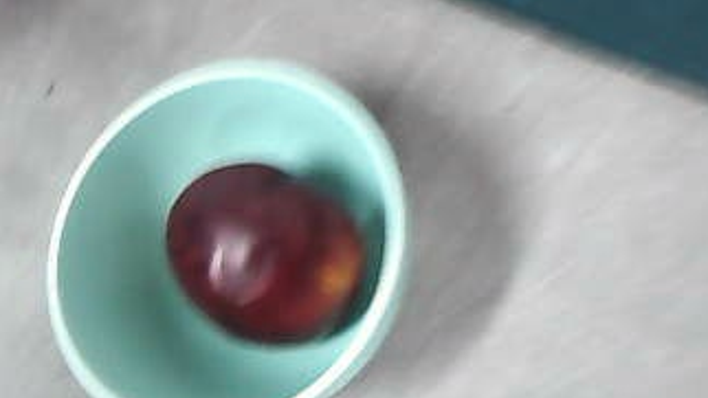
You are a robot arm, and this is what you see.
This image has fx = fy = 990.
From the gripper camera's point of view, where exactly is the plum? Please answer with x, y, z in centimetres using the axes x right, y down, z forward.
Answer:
(-2.5, 1.4, 30.0)
